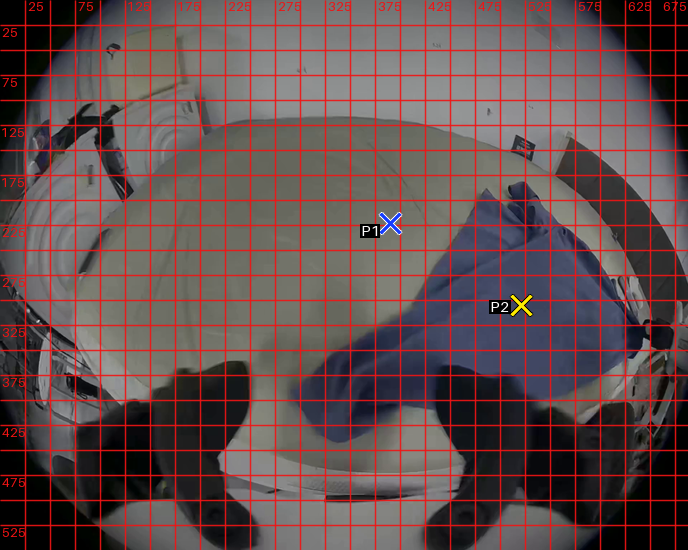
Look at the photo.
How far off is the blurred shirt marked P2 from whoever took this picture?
Around 18.8 centimeters

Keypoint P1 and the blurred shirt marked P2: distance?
Around 20.5 centimeters

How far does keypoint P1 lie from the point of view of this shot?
Around 26.5 centimeters

